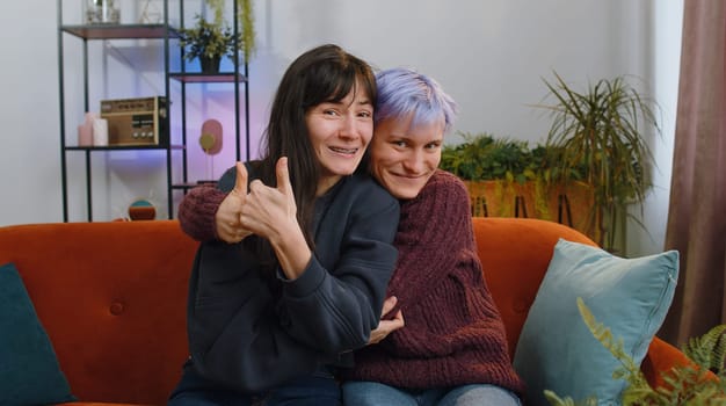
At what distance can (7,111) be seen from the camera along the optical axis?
3996 mm

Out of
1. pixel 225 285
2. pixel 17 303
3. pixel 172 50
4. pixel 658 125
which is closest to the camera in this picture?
pixel 225 285

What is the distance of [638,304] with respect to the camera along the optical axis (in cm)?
134

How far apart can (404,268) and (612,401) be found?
0.48 m

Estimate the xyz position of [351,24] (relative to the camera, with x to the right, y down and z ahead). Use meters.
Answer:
(-0.07, -1.11, 4.30)

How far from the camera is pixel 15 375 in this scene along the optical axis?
5.28 feet

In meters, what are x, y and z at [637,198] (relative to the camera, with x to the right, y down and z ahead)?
(1.45, -0.02, 3.64)

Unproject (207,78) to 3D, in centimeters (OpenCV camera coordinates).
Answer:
(-96, -76, 422)

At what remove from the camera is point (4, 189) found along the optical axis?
399 cm

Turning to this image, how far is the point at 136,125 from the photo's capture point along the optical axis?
409 cm

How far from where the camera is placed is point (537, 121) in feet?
13.7

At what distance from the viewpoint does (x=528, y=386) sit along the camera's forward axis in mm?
1520

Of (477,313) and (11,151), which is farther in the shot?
(11,151)

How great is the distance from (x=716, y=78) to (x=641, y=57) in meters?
1.28

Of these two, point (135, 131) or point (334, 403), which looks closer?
point (334, 403)

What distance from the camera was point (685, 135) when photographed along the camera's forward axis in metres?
2.82

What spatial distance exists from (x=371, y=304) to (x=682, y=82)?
2140 mm

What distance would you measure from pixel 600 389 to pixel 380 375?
42 cm

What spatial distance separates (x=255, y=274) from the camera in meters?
1.35

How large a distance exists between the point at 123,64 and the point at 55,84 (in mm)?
435

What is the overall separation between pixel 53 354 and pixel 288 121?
2.78 feet

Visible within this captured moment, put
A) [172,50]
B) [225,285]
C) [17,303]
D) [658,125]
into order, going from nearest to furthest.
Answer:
[225,285] < [17,303] < [658,125] < [172,50]

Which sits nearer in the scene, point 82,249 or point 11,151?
point 82,249
